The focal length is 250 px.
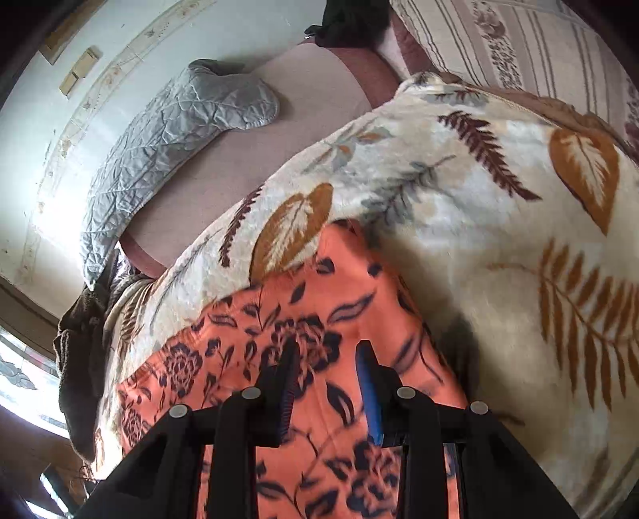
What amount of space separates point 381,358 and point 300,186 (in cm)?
28.6

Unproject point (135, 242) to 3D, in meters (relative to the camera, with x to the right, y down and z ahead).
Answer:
(-0.468, -0.096, 0.471)

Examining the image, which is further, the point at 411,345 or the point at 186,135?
the point at 186,135

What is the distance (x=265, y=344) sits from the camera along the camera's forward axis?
8.48 inches

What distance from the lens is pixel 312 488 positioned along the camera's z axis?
123 mm

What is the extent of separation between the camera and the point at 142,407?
10.28 inches

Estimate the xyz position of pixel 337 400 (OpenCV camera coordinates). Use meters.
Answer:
(0.009, 0.080, 0.153)

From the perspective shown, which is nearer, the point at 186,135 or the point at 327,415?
the point at 327,415

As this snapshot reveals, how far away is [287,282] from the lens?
0.788 ft

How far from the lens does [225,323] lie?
24.4 centimetres

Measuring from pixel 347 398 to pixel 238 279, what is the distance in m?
0.22

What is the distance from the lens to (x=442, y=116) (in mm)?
276

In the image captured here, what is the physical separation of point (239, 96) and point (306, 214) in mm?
280

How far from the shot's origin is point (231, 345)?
0.23 metres

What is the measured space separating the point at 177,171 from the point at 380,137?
0.38 m

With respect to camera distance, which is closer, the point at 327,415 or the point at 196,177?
the point at 327,415

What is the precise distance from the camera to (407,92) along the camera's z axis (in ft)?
1.23
